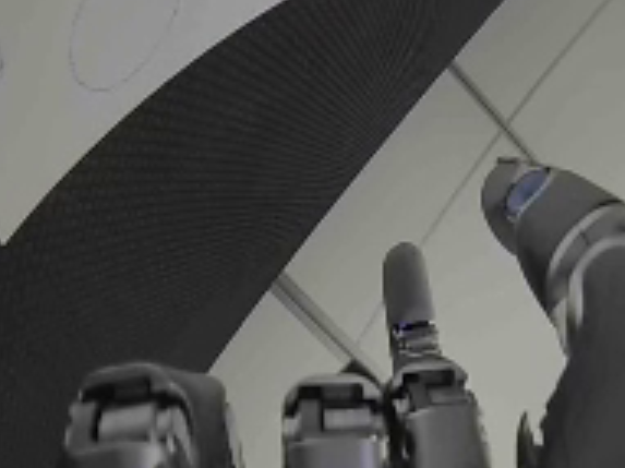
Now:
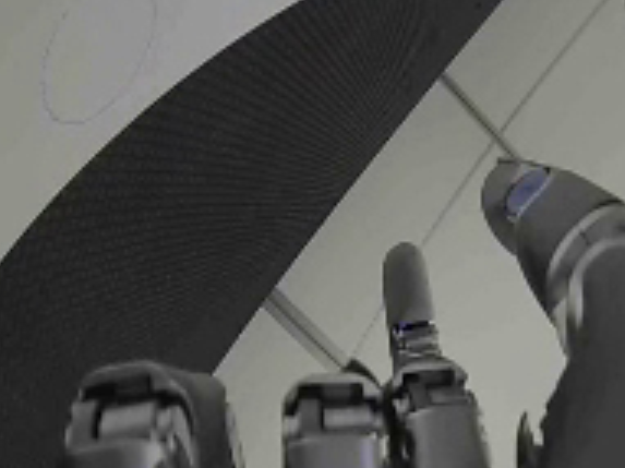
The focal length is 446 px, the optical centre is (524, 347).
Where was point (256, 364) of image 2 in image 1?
[265, 349]
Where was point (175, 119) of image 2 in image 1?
[194, 93]
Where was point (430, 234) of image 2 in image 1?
[430, 232]
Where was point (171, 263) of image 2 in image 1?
[184, 240]
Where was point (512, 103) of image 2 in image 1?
[519, 93]
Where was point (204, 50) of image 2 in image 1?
[225, 25]
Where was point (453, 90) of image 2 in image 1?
[461, 79]
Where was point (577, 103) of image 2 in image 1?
[584, 95]
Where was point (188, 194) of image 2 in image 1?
[203, 171]
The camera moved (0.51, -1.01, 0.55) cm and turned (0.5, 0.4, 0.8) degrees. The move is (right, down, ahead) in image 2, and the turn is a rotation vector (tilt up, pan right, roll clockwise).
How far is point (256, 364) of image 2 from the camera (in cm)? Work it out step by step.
Same point in image 1: (265, 349)
Lens distortion: too large to triangulate
Estimated depth ≈ 126.5 cm
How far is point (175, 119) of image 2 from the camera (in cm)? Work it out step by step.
Same point in image 1: (194, 93)
Lens distortion: too large to triangulate
Estimated depth ≈ 21.7 cm
